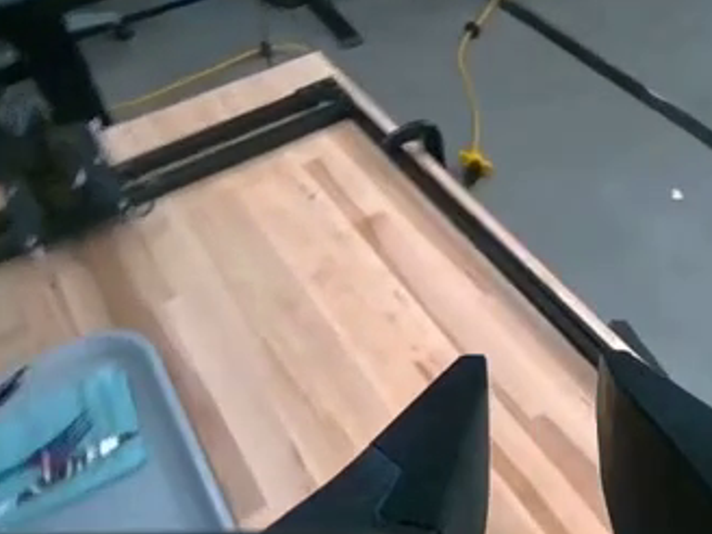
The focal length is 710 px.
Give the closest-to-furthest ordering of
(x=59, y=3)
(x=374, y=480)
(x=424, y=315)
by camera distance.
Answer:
(x=374, y=480) < (x=424, y=315) < (x=59, y=3)

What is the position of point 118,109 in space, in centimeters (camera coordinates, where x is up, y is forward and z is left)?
(54.6, 259.1, 80.5)

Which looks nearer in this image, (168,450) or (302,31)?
(168,450)

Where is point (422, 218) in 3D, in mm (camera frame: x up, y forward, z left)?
(58, 836, -82)

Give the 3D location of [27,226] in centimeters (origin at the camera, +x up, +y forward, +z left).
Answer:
(4.7, 88.6, 37.5)

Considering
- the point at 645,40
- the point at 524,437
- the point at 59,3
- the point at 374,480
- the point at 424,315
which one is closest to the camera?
the point at 374,480

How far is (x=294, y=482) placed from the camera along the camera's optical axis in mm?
636

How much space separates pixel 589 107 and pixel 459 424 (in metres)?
2.424

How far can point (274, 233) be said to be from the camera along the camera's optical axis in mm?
857

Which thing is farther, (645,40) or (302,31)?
(302,31)

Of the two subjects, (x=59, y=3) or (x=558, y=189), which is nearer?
(x=59, y=3)

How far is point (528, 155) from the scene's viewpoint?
2.185m

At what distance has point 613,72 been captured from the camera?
2.422 meters

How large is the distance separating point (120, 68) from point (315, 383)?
2.386m

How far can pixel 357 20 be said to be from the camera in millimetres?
2894

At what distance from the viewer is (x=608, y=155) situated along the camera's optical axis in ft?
6.973

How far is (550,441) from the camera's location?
61.7cm

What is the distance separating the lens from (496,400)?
2.147 feet

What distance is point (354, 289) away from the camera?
0.776 metres

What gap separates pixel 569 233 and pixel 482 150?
1.492ft

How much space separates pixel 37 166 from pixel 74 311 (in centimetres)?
16.7

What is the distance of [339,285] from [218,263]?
0.489ft

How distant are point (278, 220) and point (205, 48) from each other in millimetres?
2141
